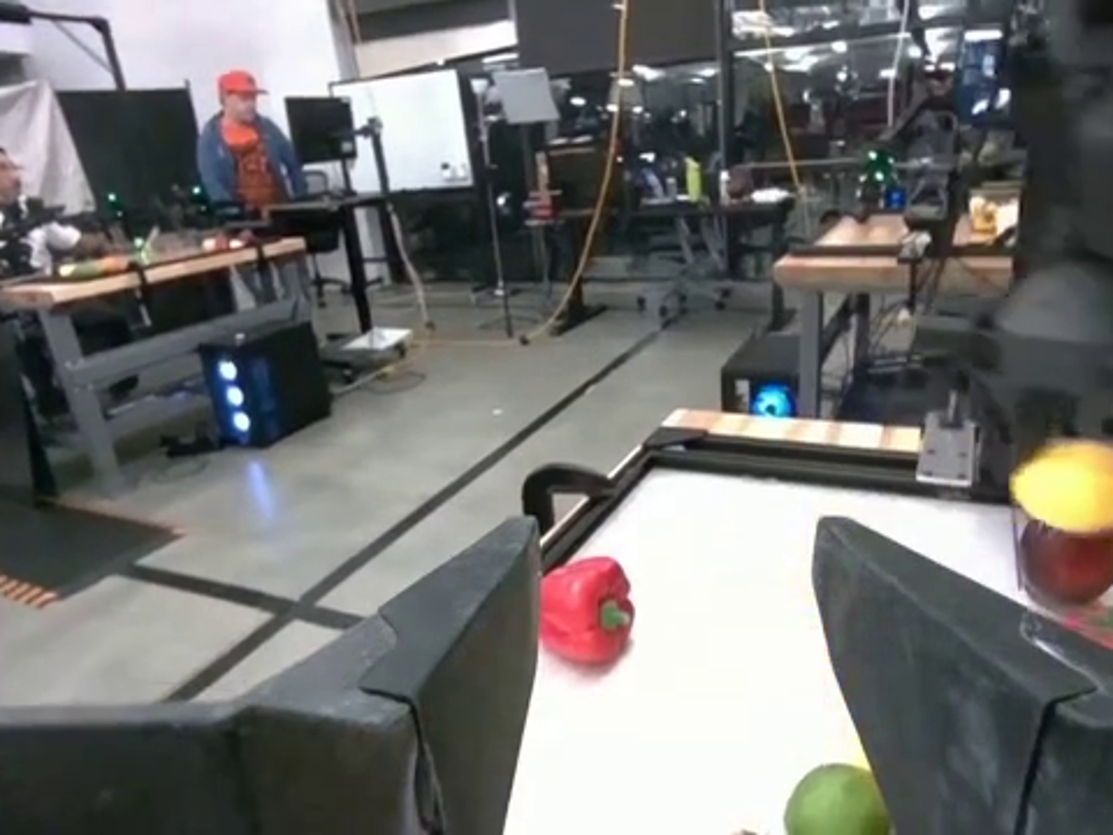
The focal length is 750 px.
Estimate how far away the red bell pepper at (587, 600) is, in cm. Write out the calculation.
True span ~ 7.1 cm
Opposite edges: (587, 560), (587, 662)
Apparent span = 662 - 560 = 102 px
Distance from the camera = focal length * true span / apparent span = 750 * 7.1 / 102 = 52.2 cm
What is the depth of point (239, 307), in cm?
340.5
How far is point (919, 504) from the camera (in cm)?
71.3
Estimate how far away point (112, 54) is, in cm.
384.7
